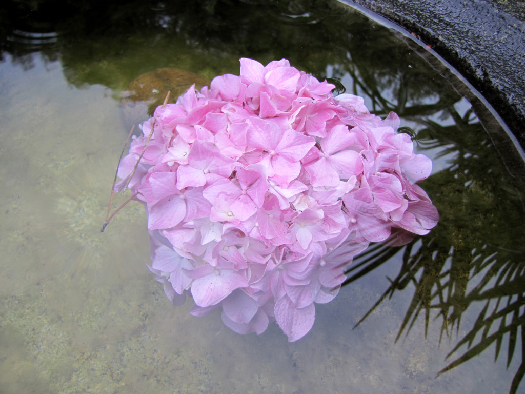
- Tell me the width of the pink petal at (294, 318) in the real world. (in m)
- 0.023 metres.
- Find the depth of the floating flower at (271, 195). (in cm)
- 22.8 centimetres.
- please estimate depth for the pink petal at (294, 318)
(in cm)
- 24.8 centimetres.
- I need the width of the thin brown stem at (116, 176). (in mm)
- 1 millimetre.
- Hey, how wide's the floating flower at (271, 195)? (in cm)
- 15.1 centimetres.
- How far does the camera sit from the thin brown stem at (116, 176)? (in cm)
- 32.3 centimetres.
